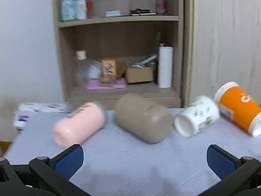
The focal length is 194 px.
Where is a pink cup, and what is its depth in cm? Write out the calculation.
Pixel: (80, 124)
Opposite edges: (70, 112), (89, 138)
Apparent size = √((89 − 70)² + (138 − 112)²) = 32 px
True size ≈ 6.3 cm
Depth = focal length × true size / apparent size = 194 × 6.3 / 32 = 38.2 cm
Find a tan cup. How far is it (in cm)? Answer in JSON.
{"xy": [143, 120], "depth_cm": 35.4}
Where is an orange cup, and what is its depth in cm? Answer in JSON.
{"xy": [241, 108], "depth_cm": 39.8}
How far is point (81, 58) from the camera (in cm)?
83.5
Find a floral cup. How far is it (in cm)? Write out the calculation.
Pixel: (197, 118)
Opposite edges: (186, 106), (205, 127)
Apparent size = √((205 − 186)² + (127 − 106)²) = 28 px
True size ≈ 5.7 cm
Depth = focal length × true size / apparent size = 194 × 5.7 / 28 = 39.5 cm
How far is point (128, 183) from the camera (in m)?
0.29
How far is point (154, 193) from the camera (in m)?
0.27
